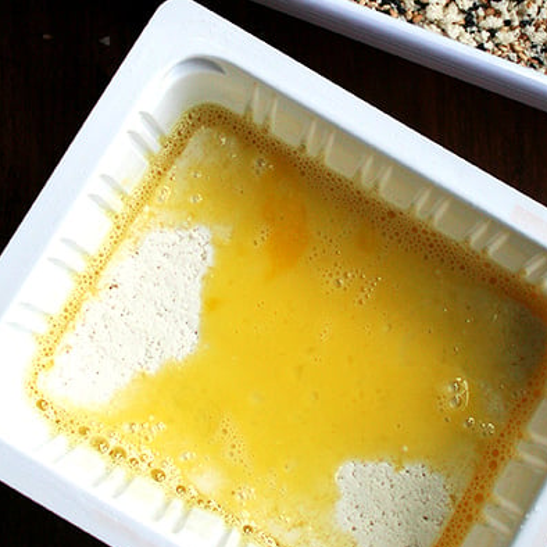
Edge to edge, the beaten egg at (301, 358) spans 10.5 centimeters.
